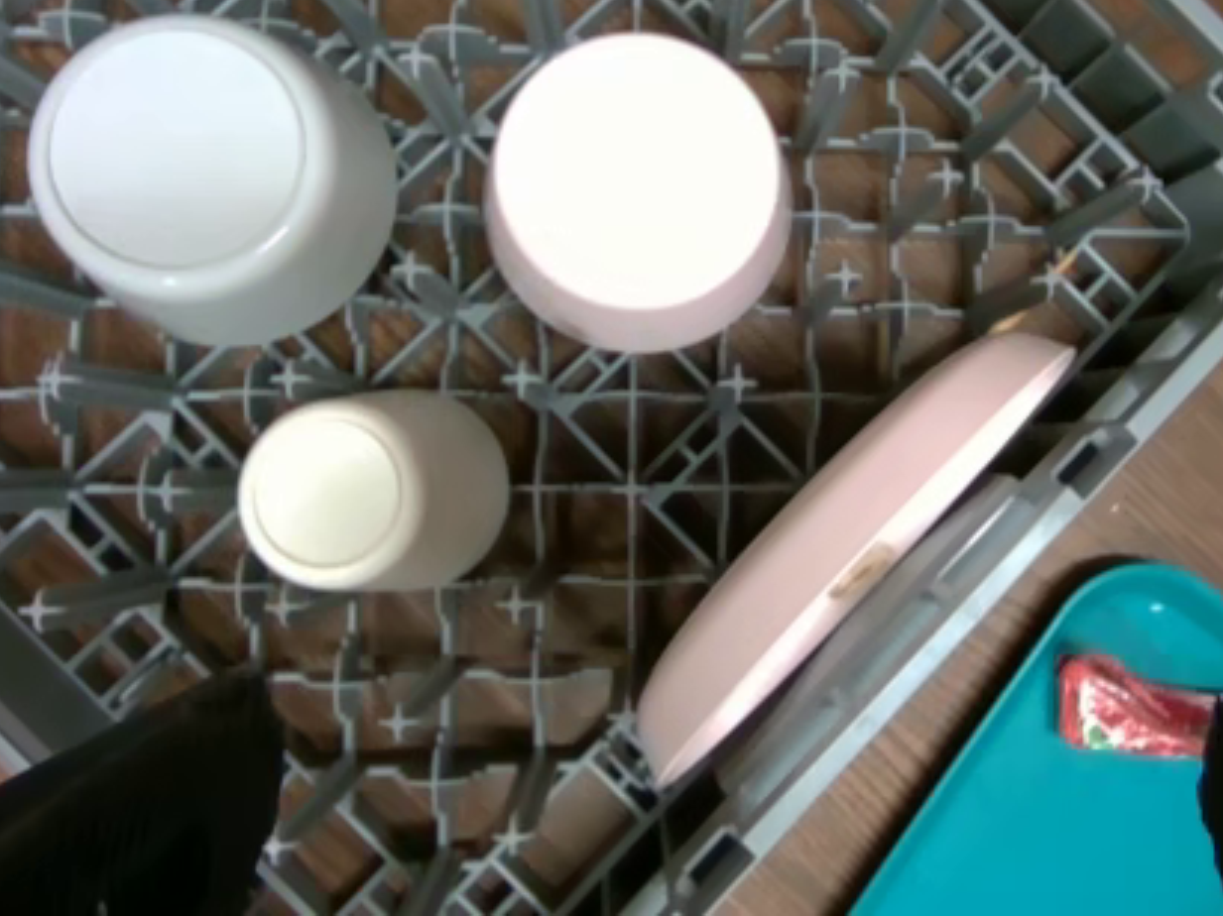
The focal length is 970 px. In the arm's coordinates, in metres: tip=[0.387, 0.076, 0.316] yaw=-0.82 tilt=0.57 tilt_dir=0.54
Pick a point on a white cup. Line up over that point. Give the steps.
White cup: at (212, 153)
Going straight down, the gripper lands at: (646, 537)
Gap right in the image ~ -0.146 m
Gap up in the image ~ 0.129 m
Image right, in the arm's axes = (cos(yaw), sin(yaw)) = (cos(-0.82), sin(-0.82)) = (0.682, -0.731)
Image up, in the arm's axes = (-sin(yaw), cos(yaw)) = (0.731, 0.682)
Move = gap right * image right + gap up * image up = -0.146 * (0.682, -0.731) + 0.129 * (0.731, 0.682) = (-0.005, 0.195) m
Target = tip + move = (0.387, 0.076) + (-0.005, 0.195) = (0.382, 0.271) m
Length of the move = sqrt((-0.005)**2 + 0.195**2) = 0.195 m
Lined up already (within 0.02 m)? 0.195 >= 0.02, so no
